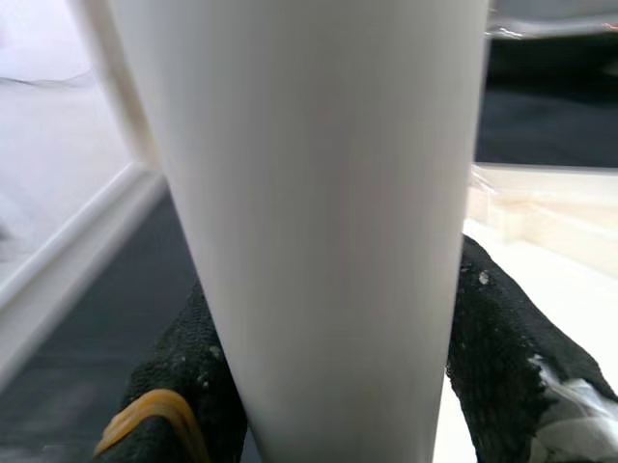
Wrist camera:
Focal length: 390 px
Is the spot at (x=475, y=347) less than 100 mm from the camera? Format: JSON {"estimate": true}
which one is more distant the spot at (x=103, y=267) or the spot at (x=485, y=392)
Format: JSON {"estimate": "spot at (x=103, y=267)"}
Which is farther out, the spot at (x=41, y=449) or the spot at (x=437, y=372)? Format: JSON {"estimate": "spot at (x=41, y=449)"}
Camera distance of the spot at (x=237, y=397), in mm? A rough figure will do. Format: JSON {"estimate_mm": 64}
how far apart the spot at (x=237, y=397) and the spot at (x=437, y=372)
In mm, please. A rough figure will do. Format: JSON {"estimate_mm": 34}
How far would I have to move to get from the spot at (x=41, y=449) to the spot at (x=103, y=267) in a straight line, in mm? A rough figure will do. Format: JSON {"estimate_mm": 196}
